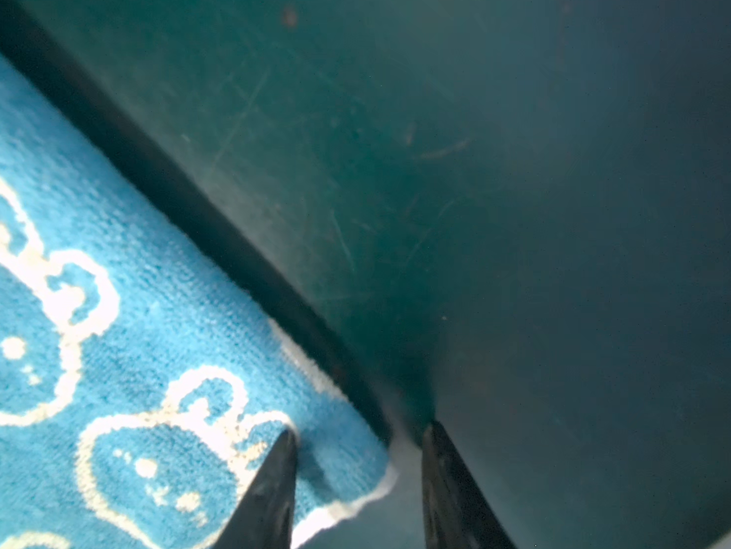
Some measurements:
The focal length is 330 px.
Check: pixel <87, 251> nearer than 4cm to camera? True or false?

false

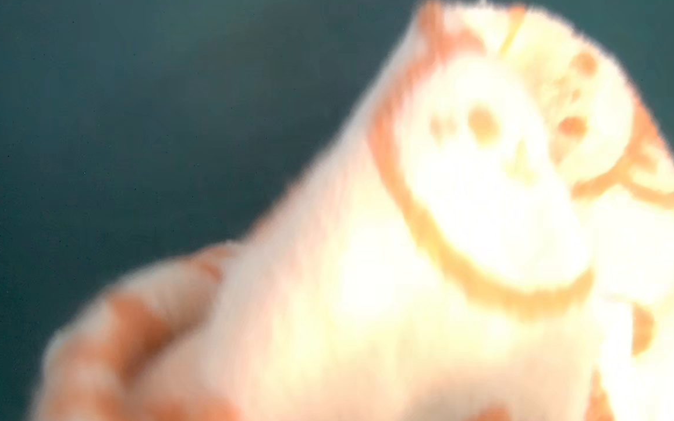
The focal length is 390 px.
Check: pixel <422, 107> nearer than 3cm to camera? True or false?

false

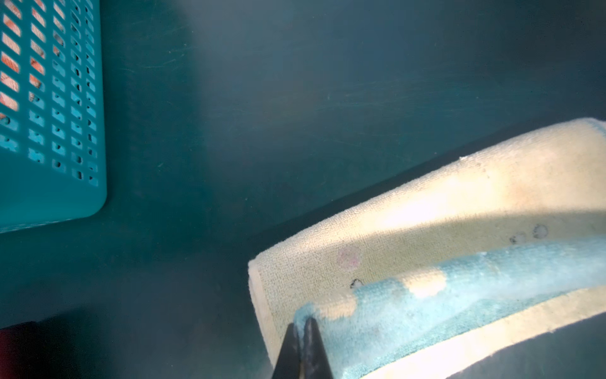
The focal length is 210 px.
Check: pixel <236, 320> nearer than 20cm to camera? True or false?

true

